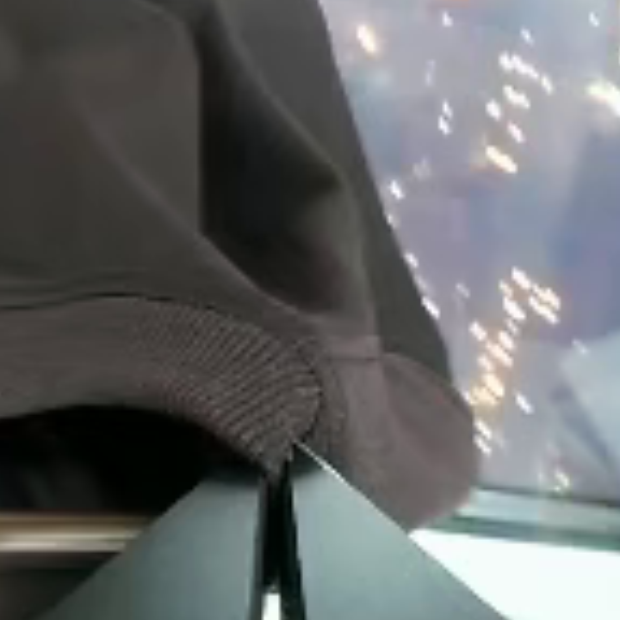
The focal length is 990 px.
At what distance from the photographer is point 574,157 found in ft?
1.554

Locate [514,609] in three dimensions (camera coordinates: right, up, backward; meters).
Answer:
(0.102, -0.150, -0.491)

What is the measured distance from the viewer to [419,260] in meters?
0.466

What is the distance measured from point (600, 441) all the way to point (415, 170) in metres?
0.162

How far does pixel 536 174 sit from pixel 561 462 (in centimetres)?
14.1

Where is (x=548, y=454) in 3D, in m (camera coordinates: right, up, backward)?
(0.117, -0.071, -0.485)

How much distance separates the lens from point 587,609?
49.7 centimetres

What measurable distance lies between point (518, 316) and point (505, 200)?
0.055 metres

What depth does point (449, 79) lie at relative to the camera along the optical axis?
461 mm

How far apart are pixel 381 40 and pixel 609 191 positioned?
13.0cm

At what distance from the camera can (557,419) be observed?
19.03 inches

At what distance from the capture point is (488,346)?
475 millimetres

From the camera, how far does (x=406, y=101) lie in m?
0.459

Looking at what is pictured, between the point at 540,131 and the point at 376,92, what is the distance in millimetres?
80

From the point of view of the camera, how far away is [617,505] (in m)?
0.494

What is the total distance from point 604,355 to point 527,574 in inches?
4.54

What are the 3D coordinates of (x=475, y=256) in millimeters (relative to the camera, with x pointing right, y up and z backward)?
(78, 25, -470)

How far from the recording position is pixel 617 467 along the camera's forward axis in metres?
0.492
